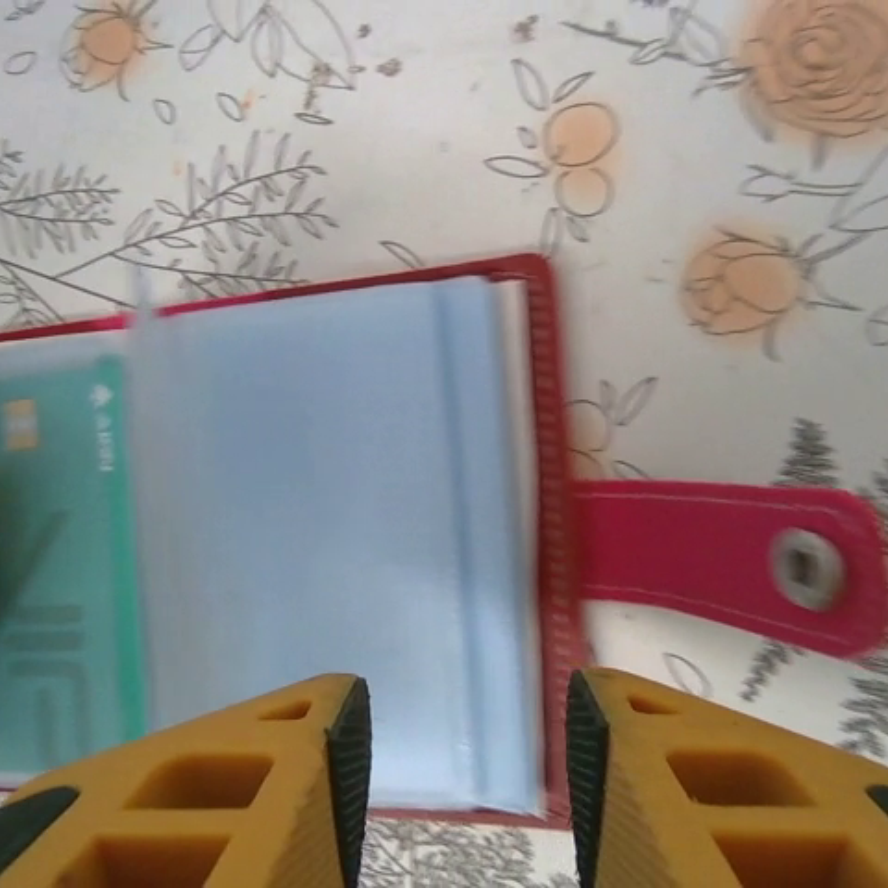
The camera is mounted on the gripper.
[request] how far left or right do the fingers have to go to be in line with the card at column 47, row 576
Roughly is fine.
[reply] Best guess: 9 centimetres left.
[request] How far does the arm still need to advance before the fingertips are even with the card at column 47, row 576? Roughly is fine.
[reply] Something like 6 centimetres.
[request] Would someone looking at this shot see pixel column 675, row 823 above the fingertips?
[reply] No.
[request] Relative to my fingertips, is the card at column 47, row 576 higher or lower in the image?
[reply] In the image, the card at column 47, row 576 appears higher than the fingertips.
